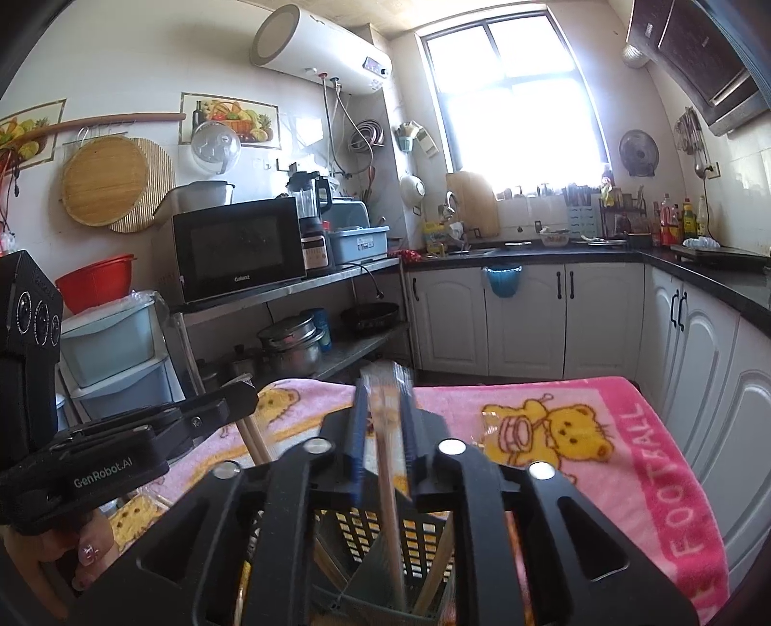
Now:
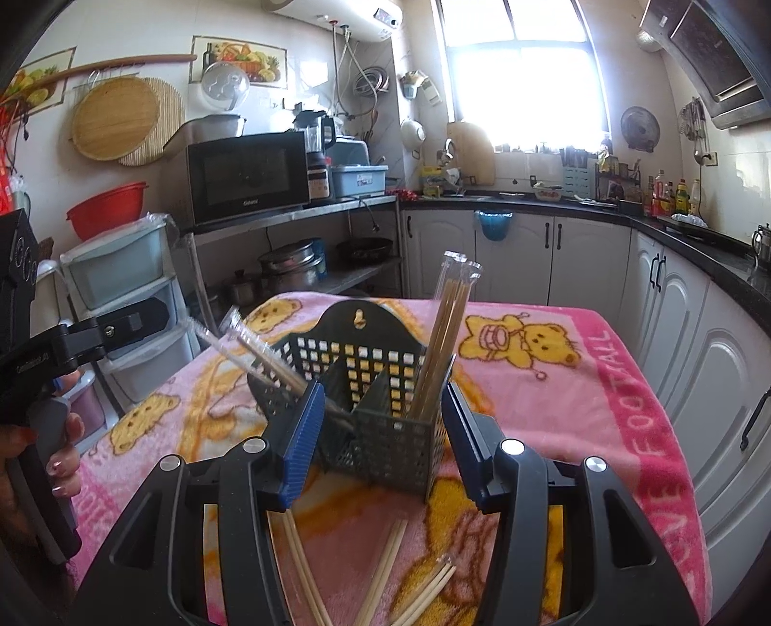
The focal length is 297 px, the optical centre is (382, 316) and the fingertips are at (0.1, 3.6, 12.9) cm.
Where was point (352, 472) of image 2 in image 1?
[348, 619]
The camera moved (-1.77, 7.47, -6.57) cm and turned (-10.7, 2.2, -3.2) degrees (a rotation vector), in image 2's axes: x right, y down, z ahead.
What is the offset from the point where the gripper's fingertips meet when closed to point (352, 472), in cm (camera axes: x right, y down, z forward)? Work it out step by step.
Match in image 1: (348, 619)
Lens distortion: too large to triangulate
Depth by eye: about 26.1 cm
Right of the camera: about -2.9 cm
Down from the camera: about 15.3 cm
From the fingertips = (right, down, depth) - fingertips = (-2.9, 15.3, 26.1) - (0.1, 3.6, 12.9) = (-3.0, 11.7, 13.2) cm
Would the fingertips close on that exact spot? no
